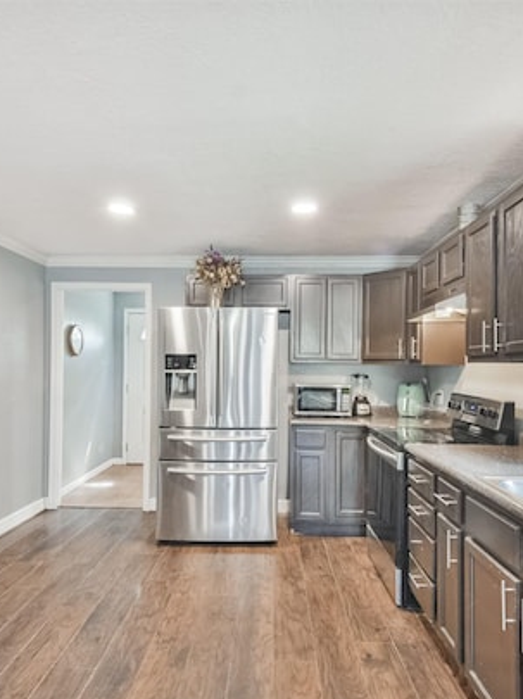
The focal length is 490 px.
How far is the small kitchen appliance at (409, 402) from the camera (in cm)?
434.4
